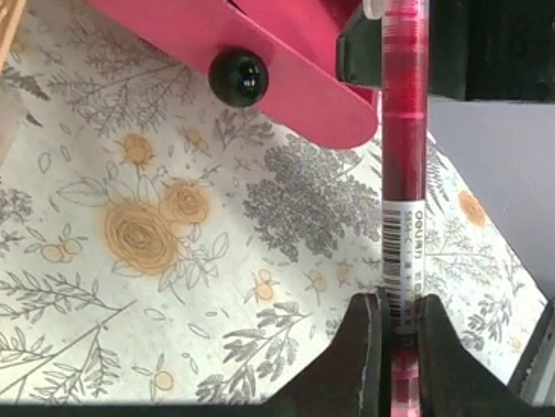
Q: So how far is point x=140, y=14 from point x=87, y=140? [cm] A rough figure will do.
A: 7 cm
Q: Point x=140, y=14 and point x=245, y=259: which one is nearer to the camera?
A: Point x=140, y=14
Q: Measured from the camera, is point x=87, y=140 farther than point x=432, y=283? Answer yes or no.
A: No
